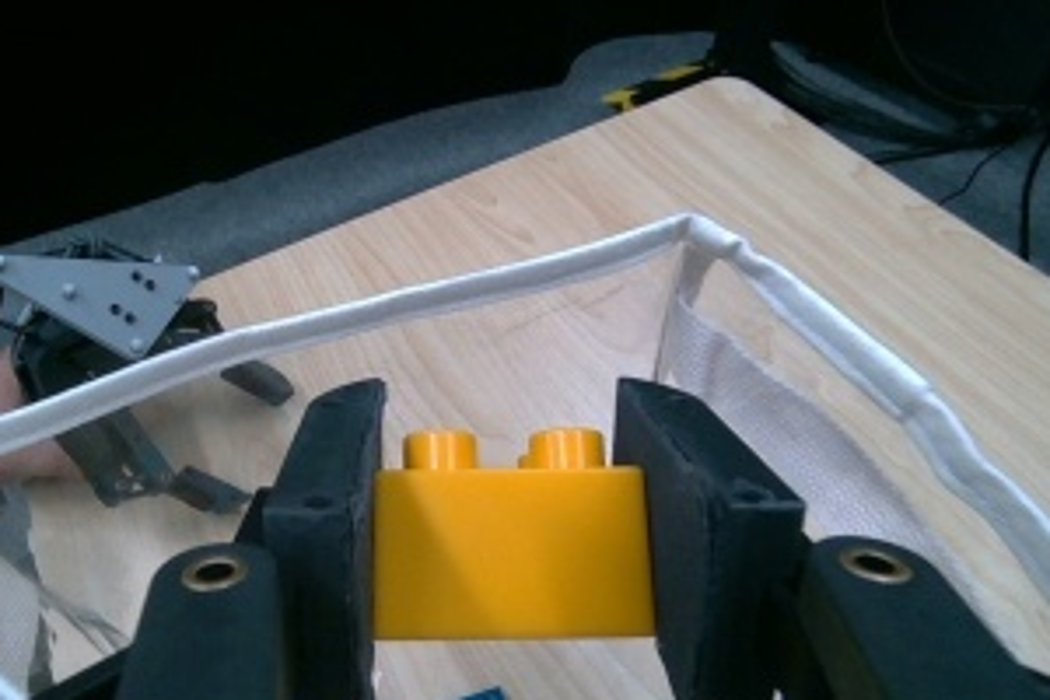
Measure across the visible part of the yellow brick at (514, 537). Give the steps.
True size ≈ 2.0 cm
Edges: (514, 467), (514, 638)
Size in pixels = 638 - 467 = 171 px
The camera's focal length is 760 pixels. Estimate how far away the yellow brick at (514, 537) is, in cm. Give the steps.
Distance from the camera = focal length × true size / size in pixels = 760 × 2.0 / 171 = 8.9 cm
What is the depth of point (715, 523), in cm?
7.2
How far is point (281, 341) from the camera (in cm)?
20.6
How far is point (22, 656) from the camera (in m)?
0.216
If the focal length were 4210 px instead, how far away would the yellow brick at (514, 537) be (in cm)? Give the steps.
Distance from the camera = focal length × true size / size in pixels = 4210 × 2.0 / 171 = 49.2 cm
